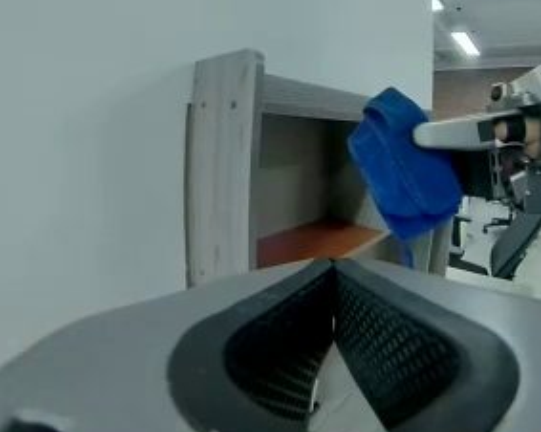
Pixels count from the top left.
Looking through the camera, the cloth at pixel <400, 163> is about 9.7 in away.
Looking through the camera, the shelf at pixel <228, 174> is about 11.6 in away.
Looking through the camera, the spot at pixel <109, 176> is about 12.6 in away.
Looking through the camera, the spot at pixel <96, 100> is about 11.2 in away.
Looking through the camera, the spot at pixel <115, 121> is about 12.0 in away.
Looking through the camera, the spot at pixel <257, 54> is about 9.6 in away.
